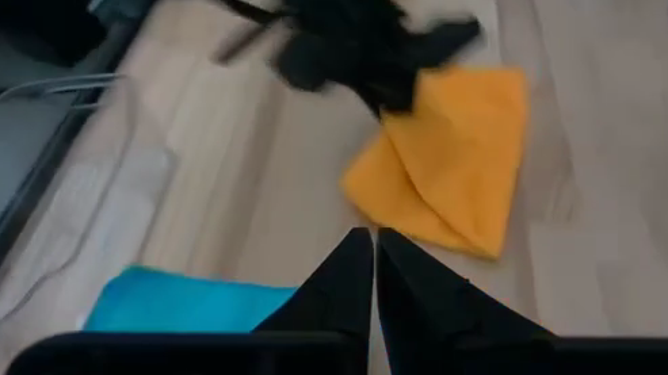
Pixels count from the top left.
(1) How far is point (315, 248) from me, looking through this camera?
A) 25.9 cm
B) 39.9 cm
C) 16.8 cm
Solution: B)
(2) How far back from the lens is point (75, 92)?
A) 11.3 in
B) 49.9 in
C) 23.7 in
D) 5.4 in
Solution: C)
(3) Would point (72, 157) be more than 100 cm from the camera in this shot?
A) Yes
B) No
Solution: B)
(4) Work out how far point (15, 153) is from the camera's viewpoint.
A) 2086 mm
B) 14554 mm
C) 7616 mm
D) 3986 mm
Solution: A)
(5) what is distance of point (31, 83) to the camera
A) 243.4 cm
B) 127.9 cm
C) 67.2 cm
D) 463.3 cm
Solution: A)
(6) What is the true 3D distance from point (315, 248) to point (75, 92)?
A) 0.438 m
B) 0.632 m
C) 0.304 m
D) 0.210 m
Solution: A)
